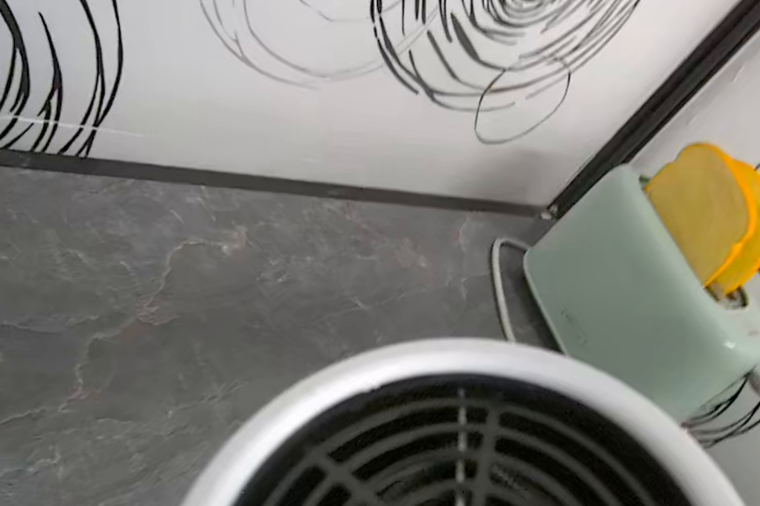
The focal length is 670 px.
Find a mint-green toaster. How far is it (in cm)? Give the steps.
Pixel: (631, 313)
Edge pixels: (561, 218), (721, 394)
Size in the image = √((721 - 561)² + (394 - 218)²) = 238 px
Physical size ≈ 22.2 cm
Distance = focal length × physical size / size in the image = 670 × 22.2 / 238 = 62.5 cm
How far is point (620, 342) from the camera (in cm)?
64.4
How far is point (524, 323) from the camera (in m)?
0.705
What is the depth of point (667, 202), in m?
0.633
